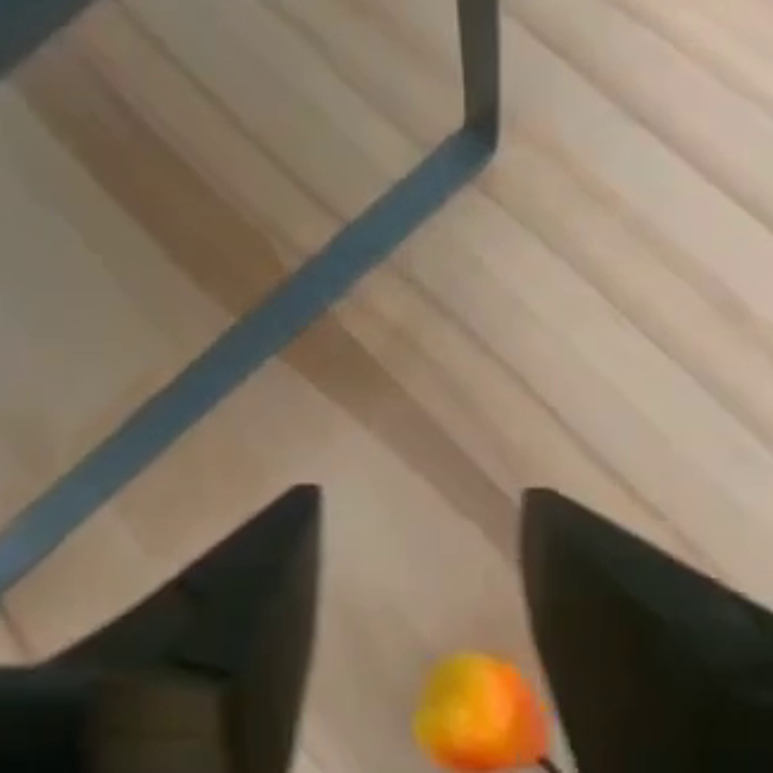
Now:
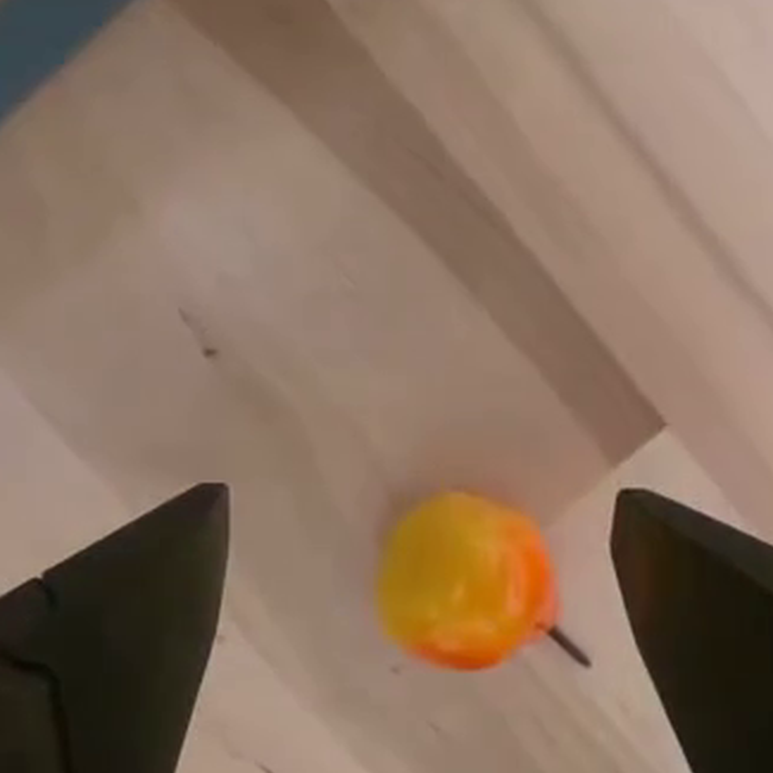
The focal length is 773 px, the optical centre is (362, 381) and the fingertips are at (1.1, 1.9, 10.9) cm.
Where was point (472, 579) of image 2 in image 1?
[471, 701]
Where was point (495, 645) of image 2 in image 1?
[490, 751]
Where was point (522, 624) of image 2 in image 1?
[511, 740]
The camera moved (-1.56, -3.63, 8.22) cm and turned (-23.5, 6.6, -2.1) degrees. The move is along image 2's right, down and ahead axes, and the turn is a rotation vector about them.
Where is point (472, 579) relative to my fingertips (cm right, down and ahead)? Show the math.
In image 1: (471, 701)
Lens distortion: small
Corrected for the turn = (471, 701) rotated by (23.5, -6.6, 2.1) degrees = (370, 368)
Shift in y = 368 - 579 = -211 px
Pixels from centre = 368 - 381 = -13 px
Depth = (focal length * move down - pixels from centre * move ahead) / shift = (773 * (-3.63) - (-13) * 8.22) / (-211) = (-2805.99 - (-106.86)) / (-211) = -2699.13 / (-211) = 12.8 cm
Right of the camera = (x - centre x) * depth / focal length = (472 - 362) * 12.8 / 773 = 1.8 cm
Down from the camera = (y - centre y) * depth / focal length = (579 - 381) * 12.8 / 773 = 3.3 cm
From the fingertips = (right, down, depth) - fingertips = (1.8, 3.3, 12.8) - (1.1, 1.9, 10.9) = (0.7, 1.4, 1.9) cm
Would the fingertips close on that exact spot? no
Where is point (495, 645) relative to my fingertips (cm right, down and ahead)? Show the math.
In image 1: (490, 751)
Lens distortion: small
Corrected for the turn = (490, 751) rotated by (23.5, -6.6, 2.1) degrees = (384, 409)
Shift in y = 409 - 645 = -236 px
Pixels from centre = 409 - 381 = 28 px
Depth = (focal length * move down - pixels from centre * move ahead) / shift = (773 * (-3.63) - 28 * 8.22) / (-236) = (-2805.99 - 230.16) / (-236) = -3036.15 / (-236) = 12.9 cm
Right of the camera = (x - centre x) * depth / focal length = (495 - 362) * 12.9 / 773 = 2.2 cm
Down from the camera = (y - centre y) * depth / focal length = (645 - 381) * 12.9 / 773 = 4.4 cm
From the fingertips = (right, down, depth) - fingertips = (2.2, 4.4, 12.9) - (1.1, 1.9, 10.9) = (1.1, 2.5, 2.0) cm
Would the fingertips close on that exact spot? no
